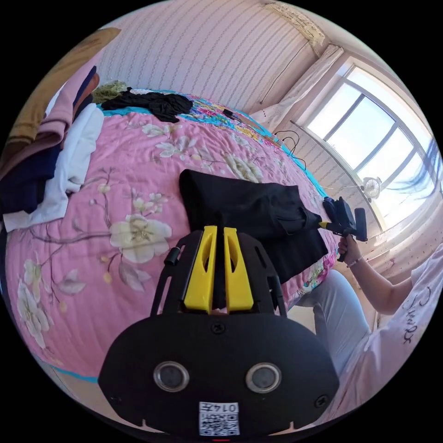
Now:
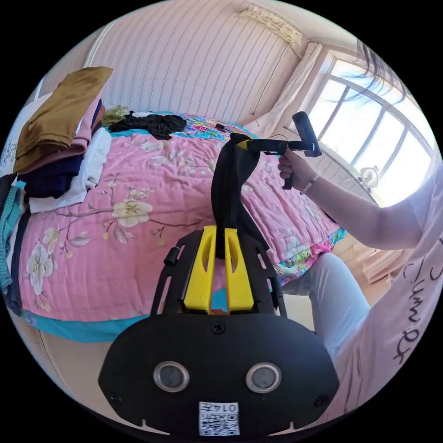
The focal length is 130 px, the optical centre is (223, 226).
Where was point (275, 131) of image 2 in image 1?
[281, 124]
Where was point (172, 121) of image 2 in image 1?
[178, 101]
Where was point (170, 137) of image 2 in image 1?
[177, 119]
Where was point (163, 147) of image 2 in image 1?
[170, 132]
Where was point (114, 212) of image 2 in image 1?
[113, 238]
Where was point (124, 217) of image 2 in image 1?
[131, 248]
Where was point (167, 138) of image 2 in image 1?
[174, 121]
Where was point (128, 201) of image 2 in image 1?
[133, 218]
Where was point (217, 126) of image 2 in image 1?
[225, 111]
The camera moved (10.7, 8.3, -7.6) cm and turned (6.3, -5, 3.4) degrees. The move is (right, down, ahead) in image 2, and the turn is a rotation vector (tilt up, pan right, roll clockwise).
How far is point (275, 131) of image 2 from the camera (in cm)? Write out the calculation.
Same point in image 1: (281, 124)
Lens distortion: too large to triangulate
Estimated depth ~ 182.4 cm
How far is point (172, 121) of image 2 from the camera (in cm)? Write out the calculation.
Same point in image 1: (178, 101)
Lens distortion: too large to triangulate
Estimated depth ~ 77.6 cm
